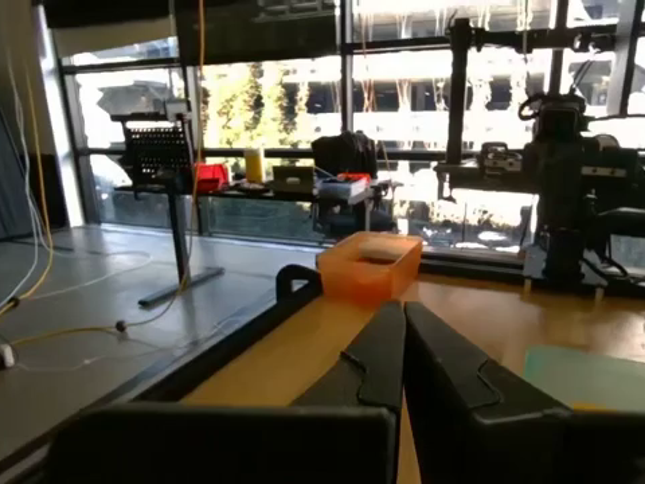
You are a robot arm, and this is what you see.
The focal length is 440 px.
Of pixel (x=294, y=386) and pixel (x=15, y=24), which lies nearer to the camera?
pixel (x=294, y=386)

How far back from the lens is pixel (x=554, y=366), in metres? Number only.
0.388

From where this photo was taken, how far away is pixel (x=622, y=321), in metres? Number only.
0.555

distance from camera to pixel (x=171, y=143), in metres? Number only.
2.481

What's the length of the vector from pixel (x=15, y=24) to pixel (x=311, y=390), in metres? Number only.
5.638

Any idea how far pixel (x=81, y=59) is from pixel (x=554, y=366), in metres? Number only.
5.404

